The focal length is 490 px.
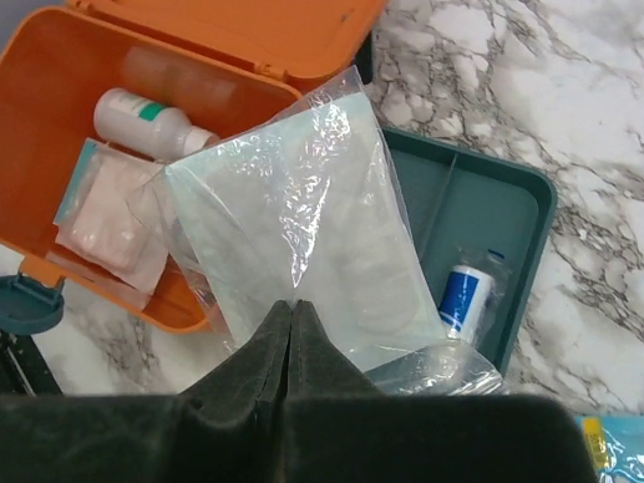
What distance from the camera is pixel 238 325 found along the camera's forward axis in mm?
154

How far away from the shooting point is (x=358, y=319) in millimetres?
156

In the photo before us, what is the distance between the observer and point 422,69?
41.9 cm

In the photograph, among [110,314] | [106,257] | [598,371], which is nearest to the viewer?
[598,371]

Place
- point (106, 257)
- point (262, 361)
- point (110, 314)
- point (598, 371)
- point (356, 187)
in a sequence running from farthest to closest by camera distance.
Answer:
point (110, 314), point (106, 257), point (598, 371), point (356, 187), point (262, 361)

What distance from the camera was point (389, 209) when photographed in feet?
0.49

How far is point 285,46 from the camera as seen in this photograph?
1.107 feet

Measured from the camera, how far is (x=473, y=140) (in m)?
0.40

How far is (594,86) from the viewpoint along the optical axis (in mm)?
397

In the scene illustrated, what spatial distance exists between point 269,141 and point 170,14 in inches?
10.66

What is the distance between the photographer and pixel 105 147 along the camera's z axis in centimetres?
40.7

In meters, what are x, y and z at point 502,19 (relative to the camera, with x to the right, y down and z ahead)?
(0.155, -0.191, 0.422)

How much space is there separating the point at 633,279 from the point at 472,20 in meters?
0.25

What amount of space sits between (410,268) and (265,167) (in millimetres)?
54

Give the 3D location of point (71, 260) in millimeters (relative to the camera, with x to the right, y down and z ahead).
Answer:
(-206, 16, 397)

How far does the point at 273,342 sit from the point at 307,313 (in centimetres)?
2.4

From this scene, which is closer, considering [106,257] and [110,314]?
[106,257]

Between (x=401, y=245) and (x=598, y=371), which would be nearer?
(x=401, y=245)

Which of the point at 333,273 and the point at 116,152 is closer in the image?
the point at 333,273

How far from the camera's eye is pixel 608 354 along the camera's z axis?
13.67 inches

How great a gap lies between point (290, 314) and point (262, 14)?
29.2 centimetres

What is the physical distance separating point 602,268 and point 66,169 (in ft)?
1.42

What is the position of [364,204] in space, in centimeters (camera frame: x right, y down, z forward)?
(1.3, -1.1, 14.9)
